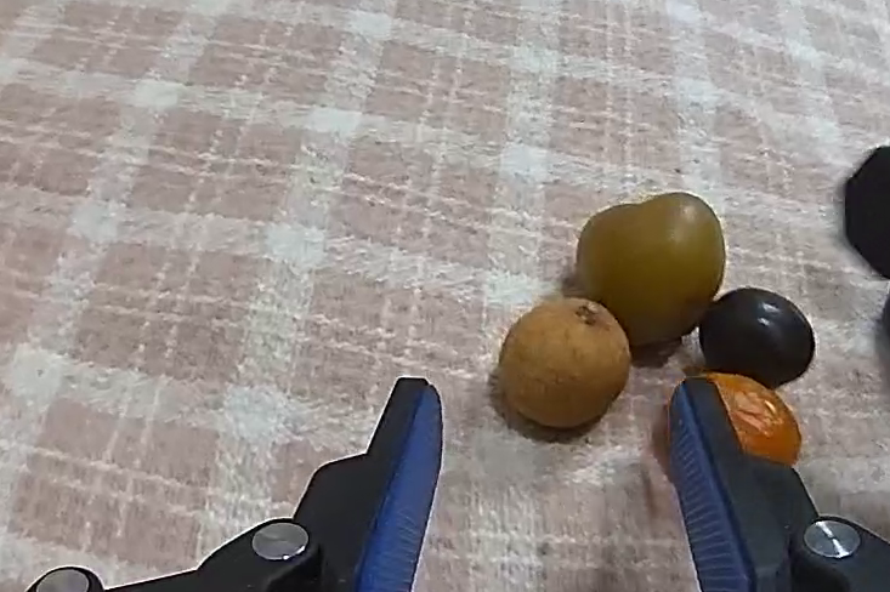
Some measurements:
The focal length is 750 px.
Using column numbers that increase to the right, is the column of the dark plum the smaller number compared with the brown round fruit seen at (566, 366)? No.
If someone at the camera is told to take the rightmost of the two, which do they pick, the dark plum or the brown round fruit seen at (566, 366)? The dark plum.
Does the green-brown fruit seen at (651, 263) appear somewhere other than left of the photo's centre? Yes.
